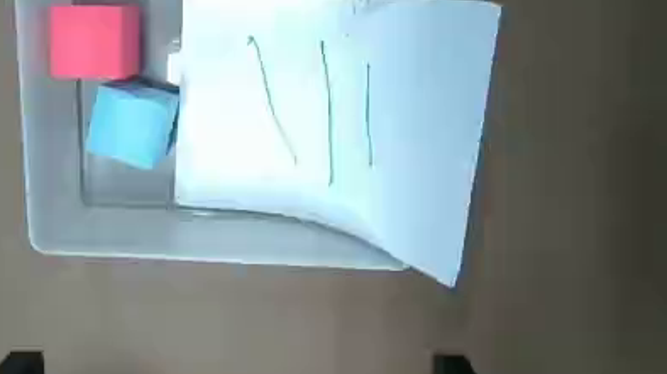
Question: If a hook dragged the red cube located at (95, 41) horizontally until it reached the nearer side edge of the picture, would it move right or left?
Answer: left

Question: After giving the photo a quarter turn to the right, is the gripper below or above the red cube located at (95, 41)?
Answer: below

